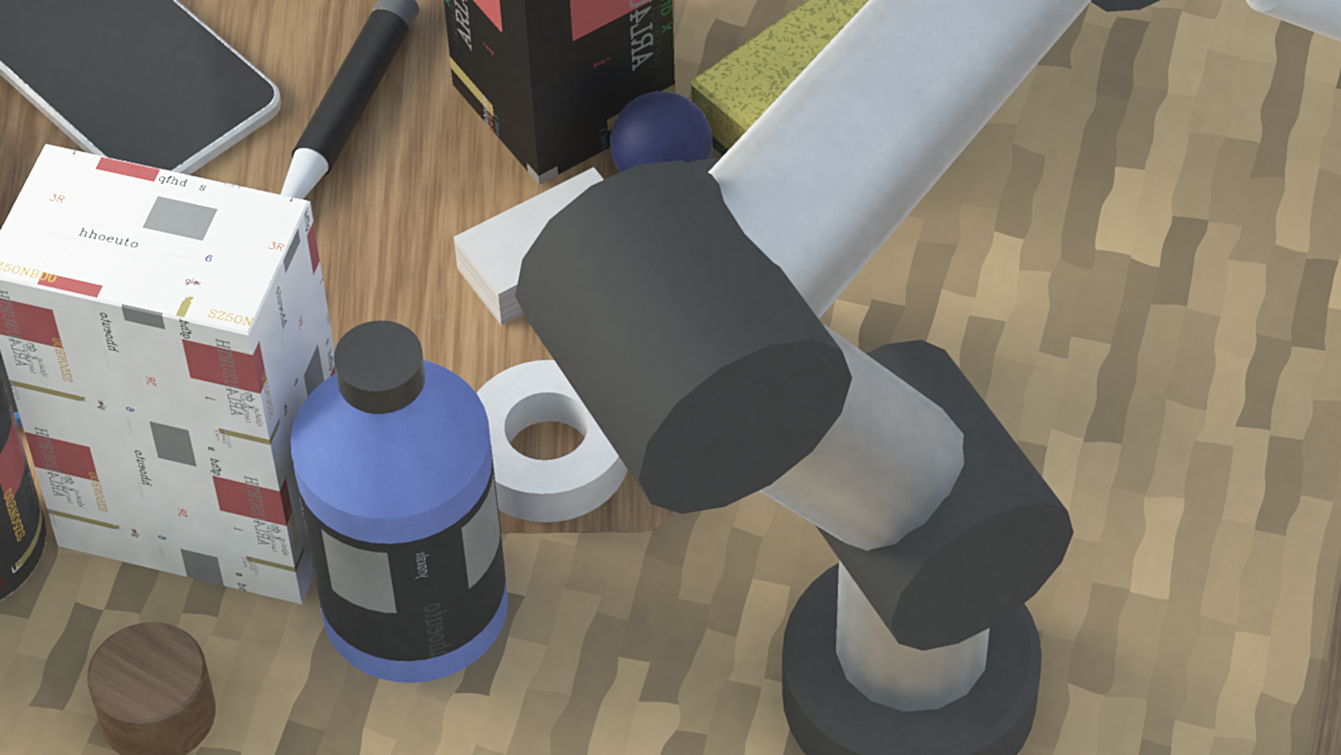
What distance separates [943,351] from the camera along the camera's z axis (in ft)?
3.829

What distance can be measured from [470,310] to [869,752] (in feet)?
0.886

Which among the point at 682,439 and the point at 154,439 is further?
the point at 154,439

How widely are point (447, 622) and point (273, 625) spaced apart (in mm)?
80

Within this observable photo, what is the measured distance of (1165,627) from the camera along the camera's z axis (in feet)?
4.178

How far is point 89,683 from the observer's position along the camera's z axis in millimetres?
1234

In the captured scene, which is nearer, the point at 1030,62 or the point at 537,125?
the point at 1030,62

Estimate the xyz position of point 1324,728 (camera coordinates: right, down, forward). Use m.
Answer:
(0.400, 0.215, 2.108)

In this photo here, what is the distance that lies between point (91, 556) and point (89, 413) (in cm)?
9.8

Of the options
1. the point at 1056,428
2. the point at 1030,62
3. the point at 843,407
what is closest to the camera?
the point at 843,407

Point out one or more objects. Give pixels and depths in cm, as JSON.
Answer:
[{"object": "ball", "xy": [660, 131], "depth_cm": 137.1}, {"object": "box", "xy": [166, 365], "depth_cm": 118.3}]

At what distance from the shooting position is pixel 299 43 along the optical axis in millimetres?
1455

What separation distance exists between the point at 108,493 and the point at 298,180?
187mm

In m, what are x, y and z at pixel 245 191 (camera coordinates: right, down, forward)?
(-0.147, -0.064, 1.190)

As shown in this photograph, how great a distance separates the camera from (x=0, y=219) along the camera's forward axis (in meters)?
1.401

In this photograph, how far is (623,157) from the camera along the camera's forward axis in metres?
1.379

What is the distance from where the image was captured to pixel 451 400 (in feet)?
3.900

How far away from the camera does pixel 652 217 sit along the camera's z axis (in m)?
0.995
